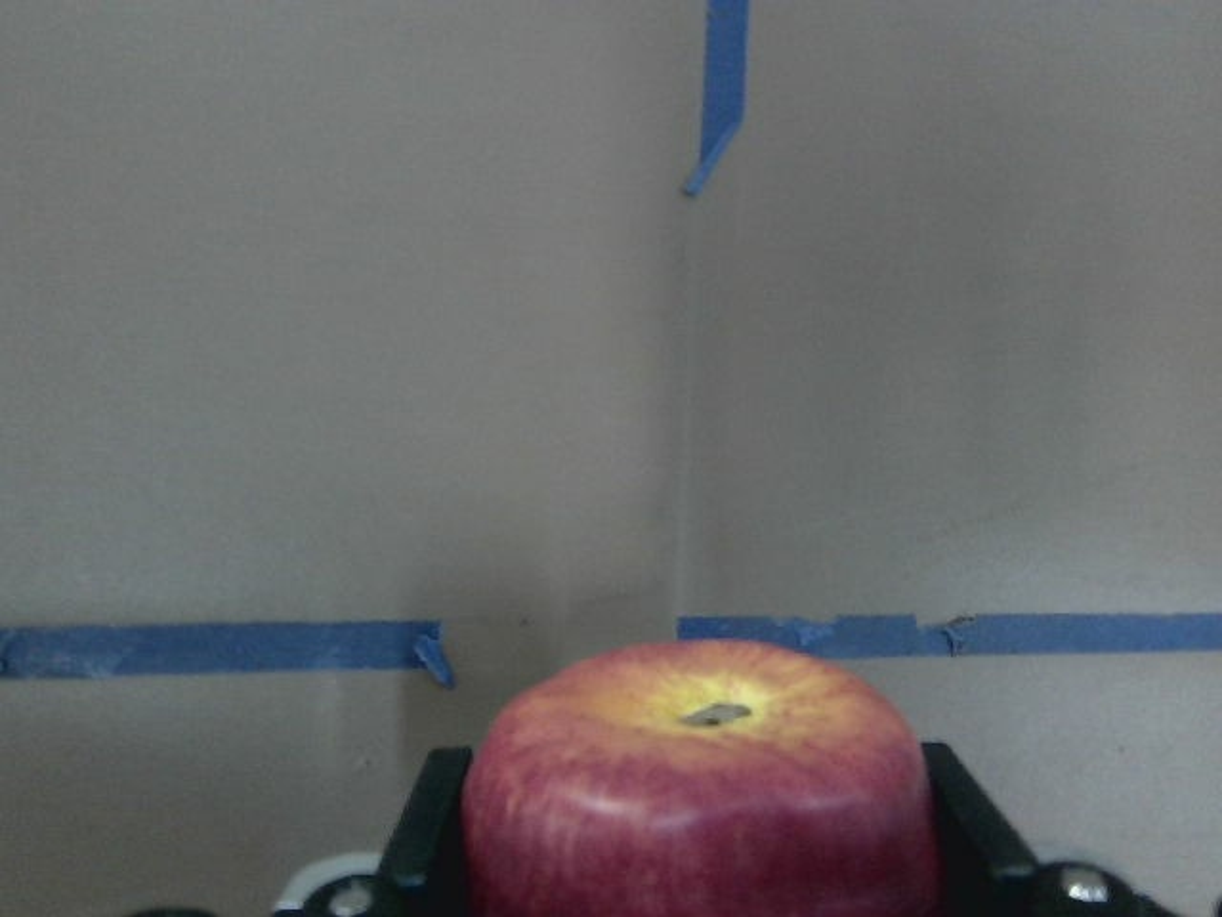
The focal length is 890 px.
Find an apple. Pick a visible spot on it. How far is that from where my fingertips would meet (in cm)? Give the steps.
Where the fingertips would meet: pixel (684, 779), depth: about 16.0 cm
Apple: pixel (694, 778), depth: about 13.8 cm
Forward = object depth - fingertip depth = 13.8 - 16.0 = -2.2 cm
Right of the fingertips: about 0.0 cm
Down from the fingertips: about -0.8 cm
Total distance = sqrt(forward^2 + right^2 + down^2) = sqrt((-2.2)^2 + 0.0^2 + (-0.8)^2) = 2.3 cm
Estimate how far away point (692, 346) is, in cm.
18.9
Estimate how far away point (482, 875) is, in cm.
14.2
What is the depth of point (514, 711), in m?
0.161
